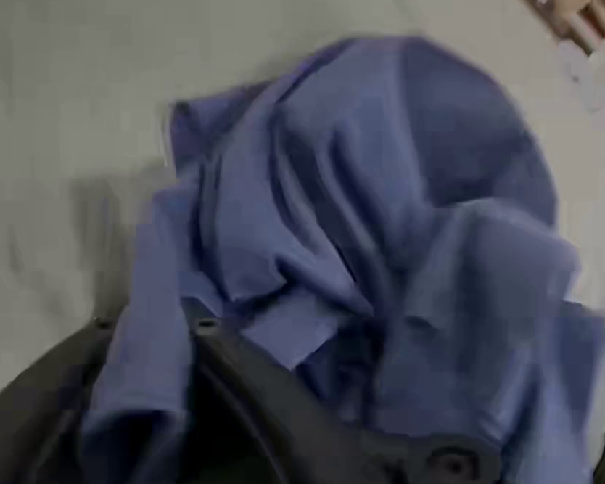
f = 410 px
> Which is at a greater distance from the camera, the spot at pixel [299, 161] or the spot at pixel [205, 7]?
A. the spot at pixel [299, 161]
B. the spot at pixel [205, 7]
B
> Which is at a greater distance from the camera, the spot at pixel [151, 78] or the spot at pixel [462, 44]?
A. the spot at pixel [151, 78]
B. the spot at pixel [462, 44]
B
> Which is at a greater distance from the camera, the spot at pixel [80, 154] or the spot at pixel [247, 3]?
A. the spot at pixel [80, 154]
B. the spot at pixel [247, 3]
B
> Find the depth of the spot at pixel [255, 228].
A. 16.3 cm
B. 27.2 cm
C. 45.3 cm
D. 9.8 cm
A
